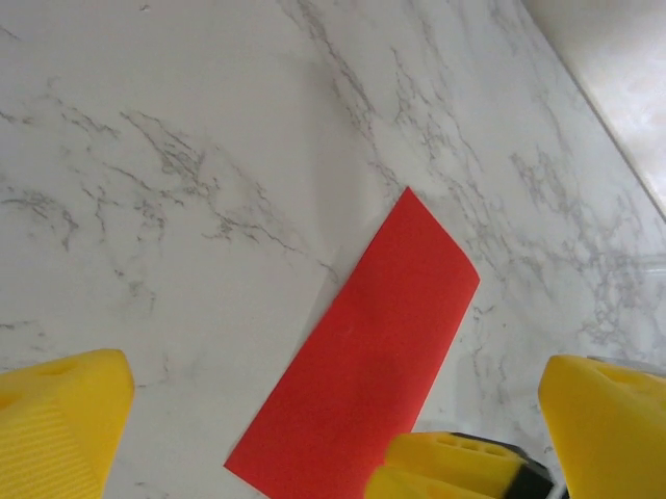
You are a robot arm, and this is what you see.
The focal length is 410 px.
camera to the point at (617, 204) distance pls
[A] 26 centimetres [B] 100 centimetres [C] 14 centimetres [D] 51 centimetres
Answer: D
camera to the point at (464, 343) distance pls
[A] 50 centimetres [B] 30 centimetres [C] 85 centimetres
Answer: B
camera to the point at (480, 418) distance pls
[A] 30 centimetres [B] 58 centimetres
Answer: A
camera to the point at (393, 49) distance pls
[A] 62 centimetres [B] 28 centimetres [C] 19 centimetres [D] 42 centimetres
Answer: B
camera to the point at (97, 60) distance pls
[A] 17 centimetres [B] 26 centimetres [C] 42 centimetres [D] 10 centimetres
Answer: A
